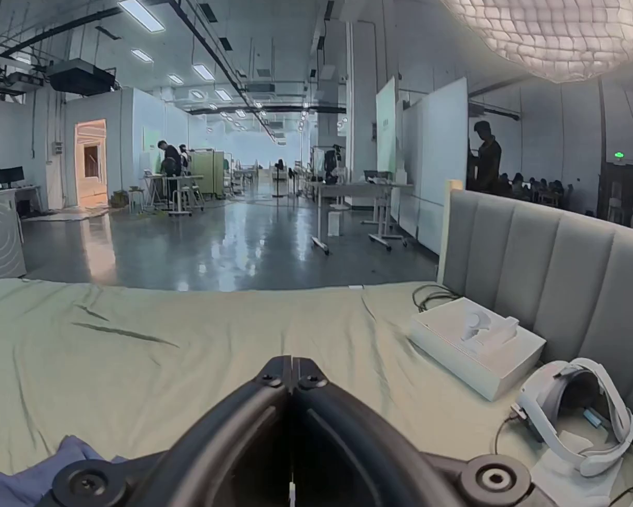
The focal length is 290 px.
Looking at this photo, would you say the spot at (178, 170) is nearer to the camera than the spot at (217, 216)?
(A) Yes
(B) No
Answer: B
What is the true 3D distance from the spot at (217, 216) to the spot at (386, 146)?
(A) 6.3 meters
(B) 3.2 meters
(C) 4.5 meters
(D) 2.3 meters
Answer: B
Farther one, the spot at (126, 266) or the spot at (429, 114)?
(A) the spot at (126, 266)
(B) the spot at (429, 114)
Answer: B
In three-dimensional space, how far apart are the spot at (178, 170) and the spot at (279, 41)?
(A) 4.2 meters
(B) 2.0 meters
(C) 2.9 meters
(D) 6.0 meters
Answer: A
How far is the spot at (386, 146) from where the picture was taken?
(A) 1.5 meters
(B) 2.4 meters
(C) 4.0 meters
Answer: C
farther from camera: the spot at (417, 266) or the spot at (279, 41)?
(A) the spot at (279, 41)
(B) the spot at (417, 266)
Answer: A
